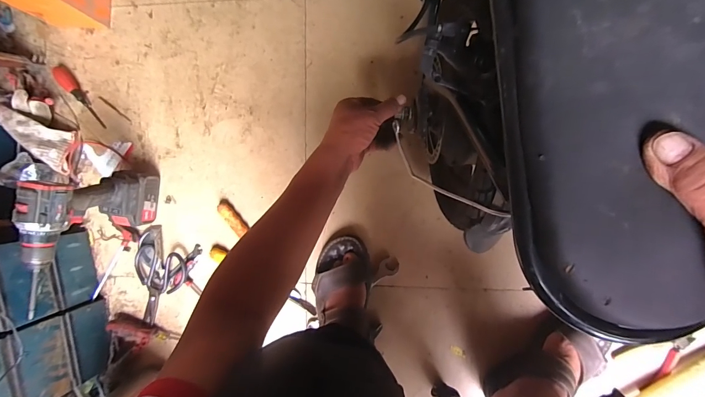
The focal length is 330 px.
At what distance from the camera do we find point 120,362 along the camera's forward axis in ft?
2.371

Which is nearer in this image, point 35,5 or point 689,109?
point 689,109

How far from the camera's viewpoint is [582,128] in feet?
0.615

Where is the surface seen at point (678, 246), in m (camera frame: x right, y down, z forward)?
(0.181, 0.027, 0.185)

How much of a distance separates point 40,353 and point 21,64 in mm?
639

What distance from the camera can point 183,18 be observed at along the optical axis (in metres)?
0.719

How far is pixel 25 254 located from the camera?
51.8 cm

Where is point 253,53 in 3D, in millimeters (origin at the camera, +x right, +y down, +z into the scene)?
(-211, -309, 709)

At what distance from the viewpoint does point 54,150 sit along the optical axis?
722 mm

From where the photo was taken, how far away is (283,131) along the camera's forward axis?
70.9 cm

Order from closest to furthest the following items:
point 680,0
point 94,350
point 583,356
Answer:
point 680,0 → point 583,356 → point 94,350

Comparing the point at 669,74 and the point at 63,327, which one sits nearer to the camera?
the point at 669,74

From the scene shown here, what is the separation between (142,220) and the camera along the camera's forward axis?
27.83 inches

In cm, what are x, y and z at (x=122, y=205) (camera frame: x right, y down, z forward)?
(-45.6, 1.5, 66.0)

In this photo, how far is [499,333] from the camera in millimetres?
674

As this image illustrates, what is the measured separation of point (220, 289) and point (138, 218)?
0.451 meters

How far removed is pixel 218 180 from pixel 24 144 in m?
0.416

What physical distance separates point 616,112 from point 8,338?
2.882 ft

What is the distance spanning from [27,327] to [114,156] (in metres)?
0.362

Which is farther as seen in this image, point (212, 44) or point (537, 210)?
point (212, 44)

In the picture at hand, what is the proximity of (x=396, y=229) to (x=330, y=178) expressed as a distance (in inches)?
11.96

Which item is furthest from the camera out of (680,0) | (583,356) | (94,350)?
(94,350)

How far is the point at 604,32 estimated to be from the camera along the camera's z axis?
0.183m
